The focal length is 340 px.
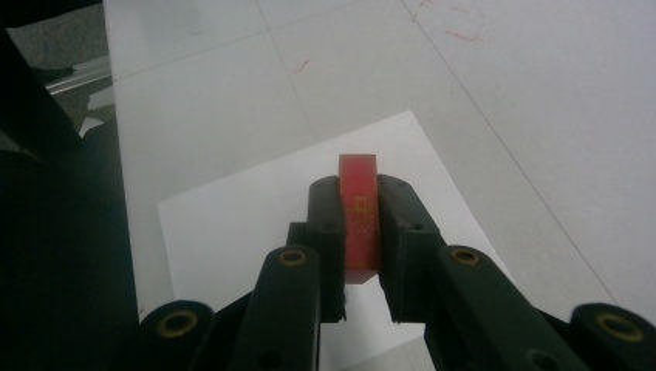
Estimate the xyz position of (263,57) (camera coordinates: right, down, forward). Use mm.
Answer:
(-41, -81, 214)

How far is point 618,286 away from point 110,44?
32.0 centimetres

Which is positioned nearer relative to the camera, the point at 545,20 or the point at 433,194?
the point at 433,194

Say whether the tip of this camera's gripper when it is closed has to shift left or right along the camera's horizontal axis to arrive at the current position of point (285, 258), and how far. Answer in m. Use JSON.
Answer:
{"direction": "left", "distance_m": 0.018}

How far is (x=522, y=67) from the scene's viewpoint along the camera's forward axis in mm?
198

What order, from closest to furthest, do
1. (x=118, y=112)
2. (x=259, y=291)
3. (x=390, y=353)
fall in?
(x=259, y=291)
(x=390, y=353)
(x=118, y=112)

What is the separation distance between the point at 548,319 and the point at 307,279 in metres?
0.047

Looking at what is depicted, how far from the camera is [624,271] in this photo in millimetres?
148

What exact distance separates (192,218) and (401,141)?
11.7 cm

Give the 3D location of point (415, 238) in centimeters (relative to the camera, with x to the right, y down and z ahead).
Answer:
(2.0, 1.2, 7.5)

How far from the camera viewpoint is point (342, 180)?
98mm

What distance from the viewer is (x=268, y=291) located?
6.1 cm

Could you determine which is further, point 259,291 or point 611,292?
point 611,292

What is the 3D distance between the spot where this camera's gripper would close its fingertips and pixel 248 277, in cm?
7.5

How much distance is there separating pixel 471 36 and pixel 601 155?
10.1 centimetres

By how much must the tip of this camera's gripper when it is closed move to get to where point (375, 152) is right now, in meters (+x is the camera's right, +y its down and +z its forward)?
(0.017, -0.024, 0.068)

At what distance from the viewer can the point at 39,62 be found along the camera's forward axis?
1.008 meters

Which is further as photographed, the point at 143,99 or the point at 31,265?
the point at 143,99

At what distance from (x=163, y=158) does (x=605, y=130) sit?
241mm

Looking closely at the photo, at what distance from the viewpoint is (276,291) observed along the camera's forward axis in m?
0.061

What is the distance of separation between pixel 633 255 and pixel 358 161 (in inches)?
5.61

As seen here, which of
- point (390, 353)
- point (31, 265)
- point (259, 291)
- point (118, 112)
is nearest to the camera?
point (259, 291)

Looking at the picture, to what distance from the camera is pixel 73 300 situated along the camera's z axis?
0.523 ft

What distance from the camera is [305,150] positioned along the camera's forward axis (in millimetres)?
184

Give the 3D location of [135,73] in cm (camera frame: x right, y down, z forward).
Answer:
(-12.4, -7.2, 21.6)

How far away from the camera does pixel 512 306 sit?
2.20 inches

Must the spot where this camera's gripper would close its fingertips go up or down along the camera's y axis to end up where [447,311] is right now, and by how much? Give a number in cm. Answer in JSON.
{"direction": "down", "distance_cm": 1.9}
